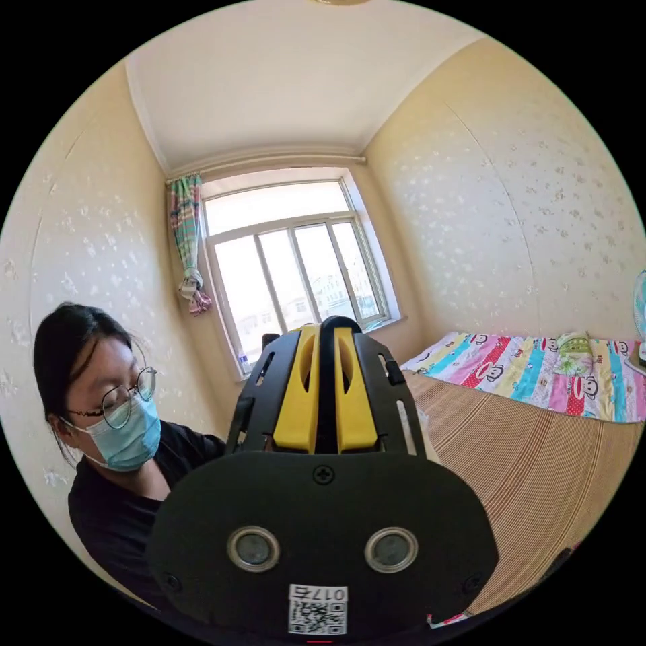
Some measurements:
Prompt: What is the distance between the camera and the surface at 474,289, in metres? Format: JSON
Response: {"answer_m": 1.420}

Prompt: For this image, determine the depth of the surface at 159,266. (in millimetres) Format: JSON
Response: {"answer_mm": 1117}

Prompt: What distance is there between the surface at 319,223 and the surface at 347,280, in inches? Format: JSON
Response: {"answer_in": 29.9}

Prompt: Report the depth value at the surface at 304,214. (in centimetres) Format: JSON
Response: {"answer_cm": 195.2}

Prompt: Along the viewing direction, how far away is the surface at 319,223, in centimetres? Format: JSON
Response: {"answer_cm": 201.3}

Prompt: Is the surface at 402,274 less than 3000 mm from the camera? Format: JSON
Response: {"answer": true}

